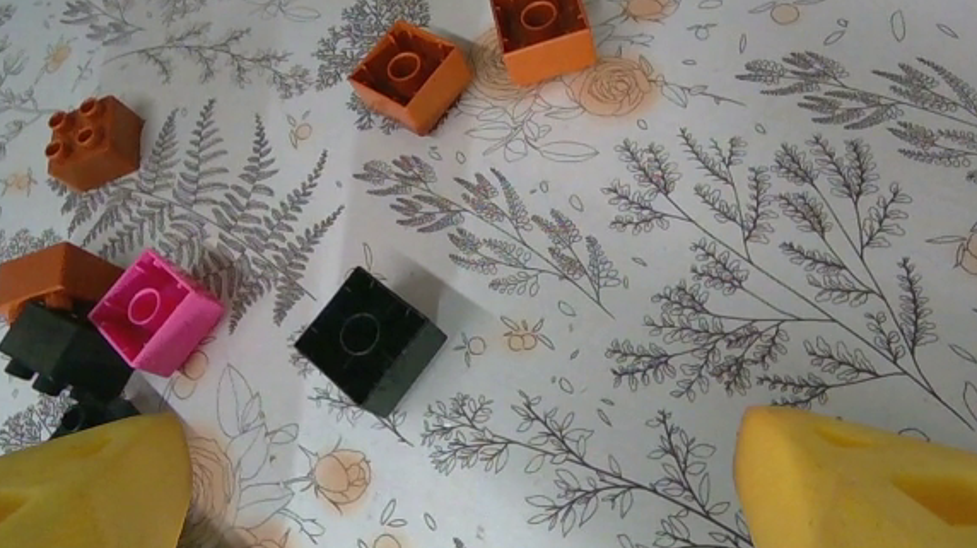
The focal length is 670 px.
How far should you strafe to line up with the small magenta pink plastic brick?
10.3 centimetres to the left.
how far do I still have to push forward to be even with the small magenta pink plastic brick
11.9 centimetres.
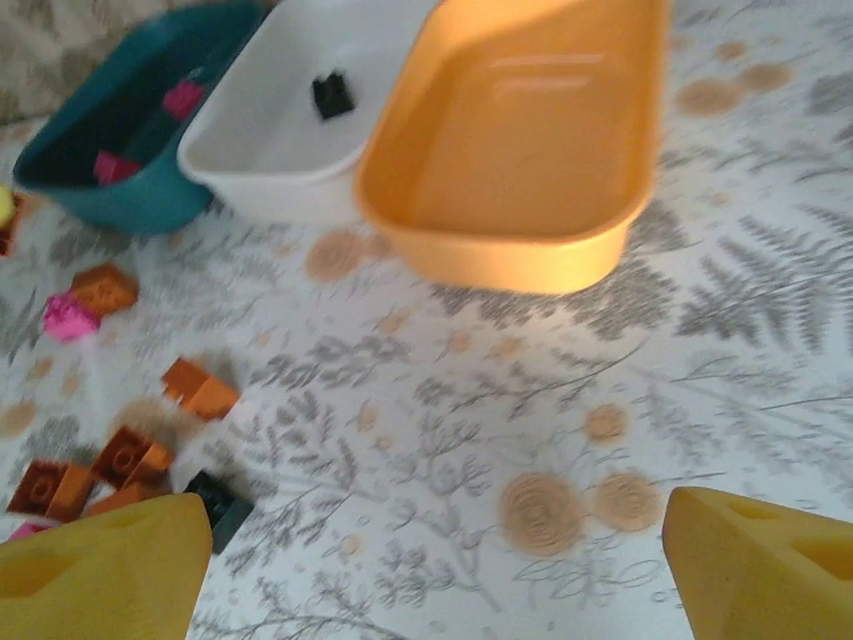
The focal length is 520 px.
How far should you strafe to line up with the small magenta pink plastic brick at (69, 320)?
26.4 centimetres to the left.
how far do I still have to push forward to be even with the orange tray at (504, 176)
30.0 centimetres.
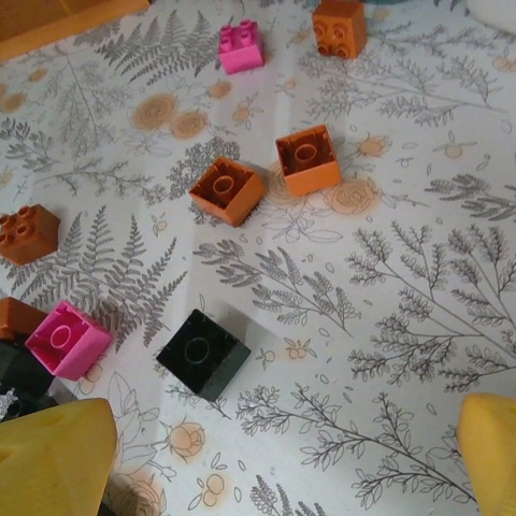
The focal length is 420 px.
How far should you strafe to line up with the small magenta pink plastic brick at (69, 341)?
11.6 centimetres to the left.
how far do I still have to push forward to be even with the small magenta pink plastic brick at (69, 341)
11.8 centimetres.
